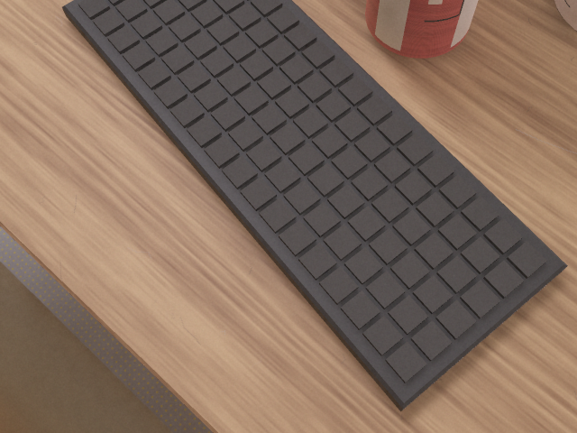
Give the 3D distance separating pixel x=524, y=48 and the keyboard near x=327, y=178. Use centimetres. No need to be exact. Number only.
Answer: 18
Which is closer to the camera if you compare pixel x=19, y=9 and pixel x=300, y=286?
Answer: pixel x=300, y=286
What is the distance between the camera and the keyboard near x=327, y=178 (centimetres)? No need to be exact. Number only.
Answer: 43
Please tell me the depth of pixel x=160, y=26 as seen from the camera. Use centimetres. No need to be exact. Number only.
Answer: 48
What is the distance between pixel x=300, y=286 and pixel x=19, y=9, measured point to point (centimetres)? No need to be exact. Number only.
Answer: 30
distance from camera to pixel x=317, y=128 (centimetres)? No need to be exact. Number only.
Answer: 44
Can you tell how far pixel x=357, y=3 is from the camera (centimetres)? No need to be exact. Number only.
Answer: 50
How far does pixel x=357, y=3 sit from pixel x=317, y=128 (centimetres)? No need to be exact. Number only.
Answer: 12
